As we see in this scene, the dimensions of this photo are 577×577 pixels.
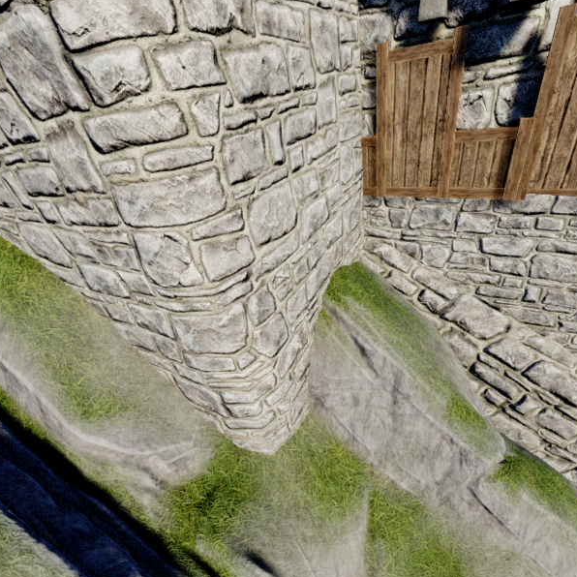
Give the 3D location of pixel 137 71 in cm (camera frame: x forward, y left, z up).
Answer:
(202, 97, 140)

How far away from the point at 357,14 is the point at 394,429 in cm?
608

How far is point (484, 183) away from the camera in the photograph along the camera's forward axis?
15.5ft

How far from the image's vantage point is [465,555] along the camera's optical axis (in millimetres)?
4461

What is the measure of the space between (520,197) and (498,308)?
2134 mm

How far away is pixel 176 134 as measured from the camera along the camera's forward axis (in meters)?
2.29

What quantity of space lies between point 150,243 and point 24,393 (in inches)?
121

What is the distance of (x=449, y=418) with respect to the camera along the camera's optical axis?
4494mm

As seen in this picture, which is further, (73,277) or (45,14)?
(73,277)

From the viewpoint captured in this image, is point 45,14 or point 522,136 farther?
point 522,136

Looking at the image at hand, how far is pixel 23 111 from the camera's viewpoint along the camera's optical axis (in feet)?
8.28

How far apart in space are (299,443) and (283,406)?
2.95ft

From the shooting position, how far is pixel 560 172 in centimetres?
420

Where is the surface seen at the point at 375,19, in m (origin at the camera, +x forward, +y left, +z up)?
(4.31, -1.22, 3.76)

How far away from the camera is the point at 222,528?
390 cm

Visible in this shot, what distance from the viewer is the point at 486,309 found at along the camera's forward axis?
5752 millimetres

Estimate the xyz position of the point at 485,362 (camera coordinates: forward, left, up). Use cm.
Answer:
(609, -394, -148)

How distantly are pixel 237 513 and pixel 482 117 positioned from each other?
20.9 feet

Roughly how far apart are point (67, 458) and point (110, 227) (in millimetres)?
3190

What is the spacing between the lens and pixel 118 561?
3.18m

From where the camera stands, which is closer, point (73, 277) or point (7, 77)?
point (7, 77)

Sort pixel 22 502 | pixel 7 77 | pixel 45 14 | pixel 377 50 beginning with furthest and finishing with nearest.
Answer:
1. pixel 377 50
2. pixel 22 502
3. pixel 7 77
4. pixel 45 14

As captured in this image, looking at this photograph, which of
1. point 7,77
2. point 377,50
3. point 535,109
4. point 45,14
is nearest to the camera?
point 45,14
